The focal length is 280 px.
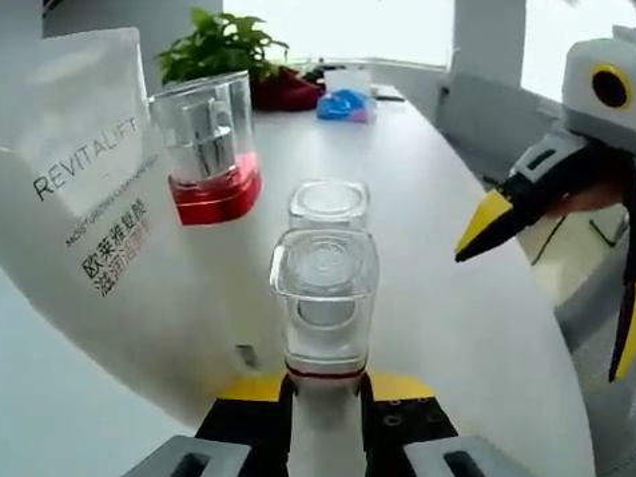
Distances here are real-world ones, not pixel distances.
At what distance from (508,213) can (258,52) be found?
0.846 metres

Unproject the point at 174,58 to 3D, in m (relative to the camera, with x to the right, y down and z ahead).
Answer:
(-0.421, -0.540, 0.633)

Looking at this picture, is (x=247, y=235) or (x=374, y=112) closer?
(x=247, y=235)

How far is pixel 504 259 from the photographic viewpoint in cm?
24.6

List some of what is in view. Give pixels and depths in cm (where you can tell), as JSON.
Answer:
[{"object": "red-collared pump bottle", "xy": [207, 151], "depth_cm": 8.7}, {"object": "small pump bottle", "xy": [324, 311]}, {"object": "large white tube", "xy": [83, 205], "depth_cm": 3.7}, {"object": "white table", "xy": [450, 285], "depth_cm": 22.4}]

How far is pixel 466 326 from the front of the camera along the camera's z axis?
18.8 cm

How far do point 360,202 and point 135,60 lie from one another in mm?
83

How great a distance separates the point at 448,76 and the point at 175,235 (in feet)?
7.571

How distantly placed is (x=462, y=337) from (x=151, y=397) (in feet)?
0.652

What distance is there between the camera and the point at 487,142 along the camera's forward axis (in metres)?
1.159

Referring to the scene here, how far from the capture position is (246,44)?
2.184 ft

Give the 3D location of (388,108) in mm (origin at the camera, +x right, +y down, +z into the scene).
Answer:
(222, -415, 817)

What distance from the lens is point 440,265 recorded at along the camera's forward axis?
24.4 cm

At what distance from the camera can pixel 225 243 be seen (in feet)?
0.315

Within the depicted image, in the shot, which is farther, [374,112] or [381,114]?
[381,114]

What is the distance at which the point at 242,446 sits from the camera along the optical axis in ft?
0.189

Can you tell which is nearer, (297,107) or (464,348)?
(464,348)

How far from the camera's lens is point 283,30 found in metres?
1.675
